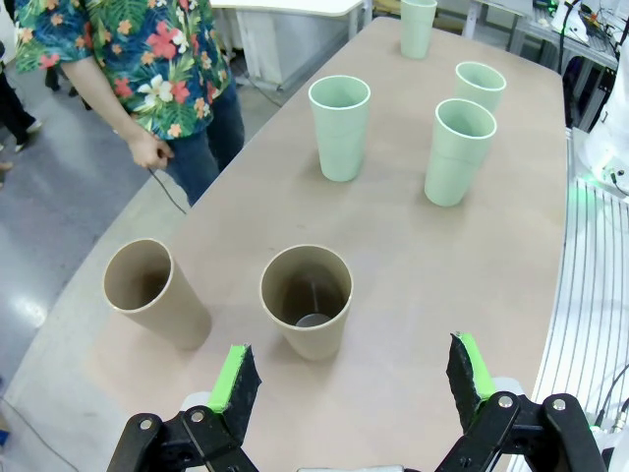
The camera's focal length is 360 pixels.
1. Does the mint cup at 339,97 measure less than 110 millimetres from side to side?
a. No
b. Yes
b. Yes
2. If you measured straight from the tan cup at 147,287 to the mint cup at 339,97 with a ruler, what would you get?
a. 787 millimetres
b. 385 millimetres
b. 385 millimetres
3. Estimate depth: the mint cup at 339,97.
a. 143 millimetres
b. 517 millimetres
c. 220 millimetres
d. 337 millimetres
b. 517 millimetres
